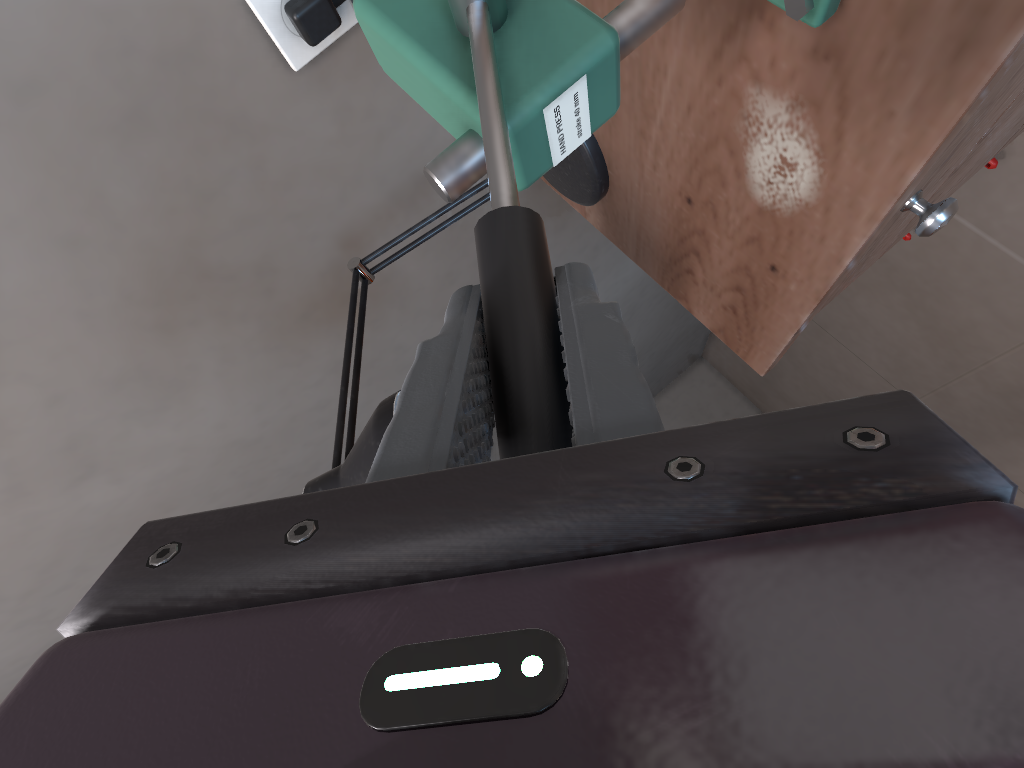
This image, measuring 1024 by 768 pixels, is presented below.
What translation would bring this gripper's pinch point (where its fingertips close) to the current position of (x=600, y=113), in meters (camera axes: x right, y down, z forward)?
(0.033, -0.091, 0.057)

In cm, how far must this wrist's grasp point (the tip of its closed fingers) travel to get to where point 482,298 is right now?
2.6

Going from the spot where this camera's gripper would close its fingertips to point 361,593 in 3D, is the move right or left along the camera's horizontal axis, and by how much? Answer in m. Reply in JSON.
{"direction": "left", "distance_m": 0.022}

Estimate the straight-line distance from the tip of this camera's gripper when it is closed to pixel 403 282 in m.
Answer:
0.781

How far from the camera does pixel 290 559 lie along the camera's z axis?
0.071 meters

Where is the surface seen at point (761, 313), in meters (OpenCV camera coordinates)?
(0.246, -0.069, 0.551)

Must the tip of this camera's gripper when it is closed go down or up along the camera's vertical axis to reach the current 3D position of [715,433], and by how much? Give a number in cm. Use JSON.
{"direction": "down", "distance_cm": 3.1}

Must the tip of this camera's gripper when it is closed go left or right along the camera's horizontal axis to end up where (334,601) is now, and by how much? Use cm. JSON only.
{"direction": "left", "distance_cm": 2.5}

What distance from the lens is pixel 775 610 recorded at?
1.92 inches

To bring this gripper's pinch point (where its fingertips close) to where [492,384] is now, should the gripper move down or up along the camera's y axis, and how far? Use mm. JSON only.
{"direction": "down", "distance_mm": 25}

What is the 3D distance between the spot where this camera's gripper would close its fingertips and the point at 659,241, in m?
0.487

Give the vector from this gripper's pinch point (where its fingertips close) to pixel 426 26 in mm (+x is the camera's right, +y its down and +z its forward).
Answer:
(-40, -123, 48)

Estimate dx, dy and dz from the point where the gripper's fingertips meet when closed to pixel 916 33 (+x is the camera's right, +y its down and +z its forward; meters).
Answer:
(0.180, -0.136, 0.072)

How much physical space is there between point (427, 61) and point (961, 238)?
1593 millimetres

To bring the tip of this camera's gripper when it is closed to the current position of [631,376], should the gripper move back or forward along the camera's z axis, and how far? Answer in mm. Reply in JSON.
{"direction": "back", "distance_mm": 75}

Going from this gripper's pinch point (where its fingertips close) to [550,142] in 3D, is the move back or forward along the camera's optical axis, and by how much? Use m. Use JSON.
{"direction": "forward", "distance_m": 0.048}

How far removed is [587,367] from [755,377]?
304.4 centimetres

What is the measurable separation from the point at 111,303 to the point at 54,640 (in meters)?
0.806

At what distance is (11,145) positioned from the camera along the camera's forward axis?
457mm

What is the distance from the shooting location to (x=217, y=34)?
49.5cm
